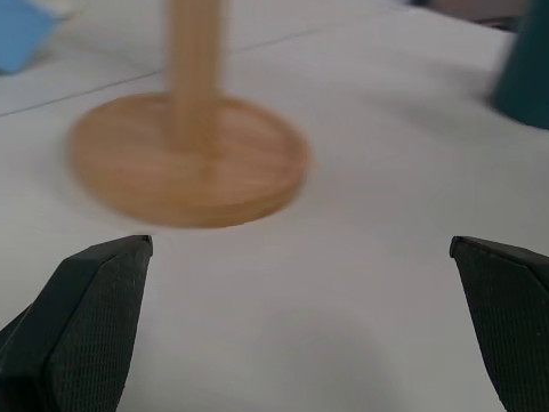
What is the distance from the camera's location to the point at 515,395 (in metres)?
0.078

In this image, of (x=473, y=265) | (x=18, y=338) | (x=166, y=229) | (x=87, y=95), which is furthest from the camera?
(x=87, y=95)

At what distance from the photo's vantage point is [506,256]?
0.081 meters

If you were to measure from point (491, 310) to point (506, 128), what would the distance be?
0.309 meters

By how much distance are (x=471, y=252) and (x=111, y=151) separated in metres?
0.181

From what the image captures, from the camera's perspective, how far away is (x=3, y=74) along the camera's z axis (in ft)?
0.984

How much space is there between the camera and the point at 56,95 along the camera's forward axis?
0.287 meters

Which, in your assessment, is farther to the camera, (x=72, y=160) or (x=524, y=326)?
(x=72, y=160)

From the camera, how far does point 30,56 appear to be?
0.301m

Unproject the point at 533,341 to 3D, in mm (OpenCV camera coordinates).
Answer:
(42, 22, 73)

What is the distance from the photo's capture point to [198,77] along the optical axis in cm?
21.7

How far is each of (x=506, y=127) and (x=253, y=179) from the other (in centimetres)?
23.7

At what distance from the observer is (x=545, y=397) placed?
0.230ft

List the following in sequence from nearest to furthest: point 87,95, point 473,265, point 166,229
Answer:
1. point 473,265
2. point 166,229
3. point 87,95

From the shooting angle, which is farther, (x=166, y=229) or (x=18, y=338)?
(x=166, y=229)

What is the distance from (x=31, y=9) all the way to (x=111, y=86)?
0.224 feet

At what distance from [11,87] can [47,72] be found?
1.27 inches

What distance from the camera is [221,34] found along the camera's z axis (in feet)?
0.691

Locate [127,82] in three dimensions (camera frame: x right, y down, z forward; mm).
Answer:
(-104, -87, 317)

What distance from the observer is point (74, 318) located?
0.063 m

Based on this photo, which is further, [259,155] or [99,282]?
[259,155]

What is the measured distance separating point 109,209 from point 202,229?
4.5 centimetres

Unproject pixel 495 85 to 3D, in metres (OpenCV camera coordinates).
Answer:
(0.181, -0.099, 0.373)
